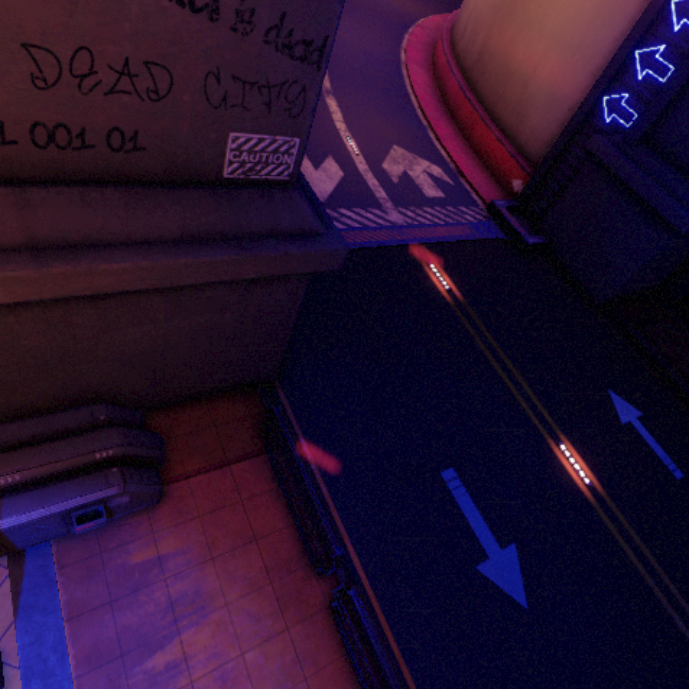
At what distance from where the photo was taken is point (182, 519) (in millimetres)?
7687

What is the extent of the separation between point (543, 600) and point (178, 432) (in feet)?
25.1

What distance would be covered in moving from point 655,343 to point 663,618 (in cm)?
928

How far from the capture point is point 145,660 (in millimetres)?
6478

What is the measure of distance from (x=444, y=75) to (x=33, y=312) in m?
24.1

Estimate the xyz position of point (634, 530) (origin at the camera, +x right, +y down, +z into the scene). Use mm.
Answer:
(6881, 4398, 10403)

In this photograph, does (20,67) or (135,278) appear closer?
(20,67)

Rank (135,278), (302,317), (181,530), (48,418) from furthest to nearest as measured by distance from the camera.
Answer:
1. (302,317)
2. (181,530)
3. (48,418)
4. (135,278)

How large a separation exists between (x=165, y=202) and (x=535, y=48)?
18521mm

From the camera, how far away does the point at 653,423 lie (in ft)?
42.6

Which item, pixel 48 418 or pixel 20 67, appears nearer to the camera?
pixel 20 67

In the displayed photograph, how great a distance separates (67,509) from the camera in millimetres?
6258

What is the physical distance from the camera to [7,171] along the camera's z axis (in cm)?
485

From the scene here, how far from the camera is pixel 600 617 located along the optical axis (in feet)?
29.1

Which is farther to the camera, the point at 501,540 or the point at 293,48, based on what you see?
the point at 501,540

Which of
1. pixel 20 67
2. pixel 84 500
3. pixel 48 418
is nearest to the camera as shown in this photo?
pixel 20 67

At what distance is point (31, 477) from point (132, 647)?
2.68 m

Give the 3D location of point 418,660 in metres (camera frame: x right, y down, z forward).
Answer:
(1.24, 5.19, 7.53)

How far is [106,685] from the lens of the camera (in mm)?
6227

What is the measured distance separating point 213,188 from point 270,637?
644 centimetres

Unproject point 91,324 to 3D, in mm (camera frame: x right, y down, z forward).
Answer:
(-3282, -266, 6360)

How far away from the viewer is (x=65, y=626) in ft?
21.3

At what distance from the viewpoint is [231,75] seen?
495cm
